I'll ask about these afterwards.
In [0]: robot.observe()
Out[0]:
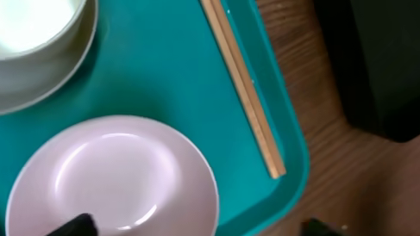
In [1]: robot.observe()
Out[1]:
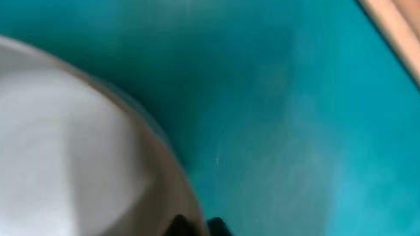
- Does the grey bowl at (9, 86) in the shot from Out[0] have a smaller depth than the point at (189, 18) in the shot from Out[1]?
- No
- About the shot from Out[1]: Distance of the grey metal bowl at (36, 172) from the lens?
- 10.7cm
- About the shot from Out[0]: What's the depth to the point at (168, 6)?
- 20.8cm
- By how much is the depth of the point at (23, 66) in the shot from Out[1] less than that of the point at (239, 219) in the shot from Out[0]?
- 14.2cm
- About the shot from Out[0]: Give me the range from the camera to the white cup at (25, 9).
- 17.6cm
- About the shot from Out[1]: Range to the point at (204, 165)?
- 11.7cm
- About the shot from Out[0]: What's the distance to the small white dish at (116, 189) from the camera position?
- 20.2cm
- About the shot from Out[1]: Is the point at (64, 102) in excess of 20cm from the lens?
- No
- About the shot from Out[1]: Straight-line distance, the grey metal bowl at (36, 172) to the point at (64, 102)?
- 3.3cm
